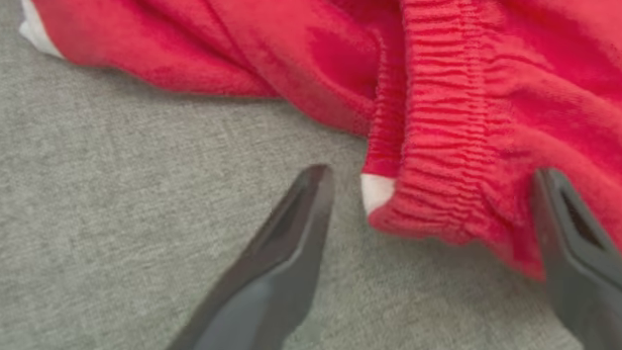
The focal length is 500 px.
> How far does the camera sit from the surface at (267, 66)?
That's 135 millimetres.
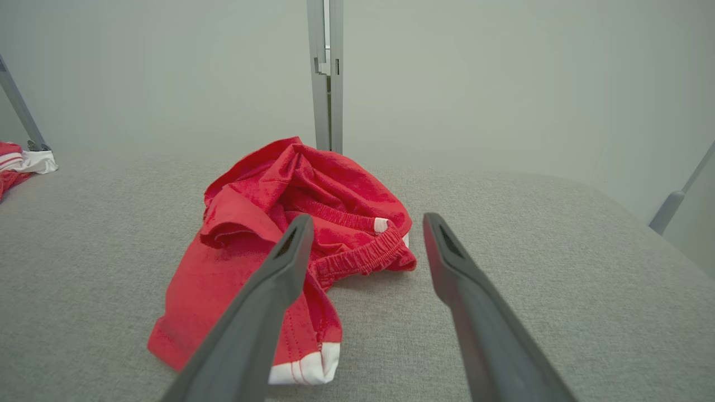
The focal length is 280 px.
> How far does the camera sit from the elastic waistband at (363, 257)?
That's 211 millimetres.
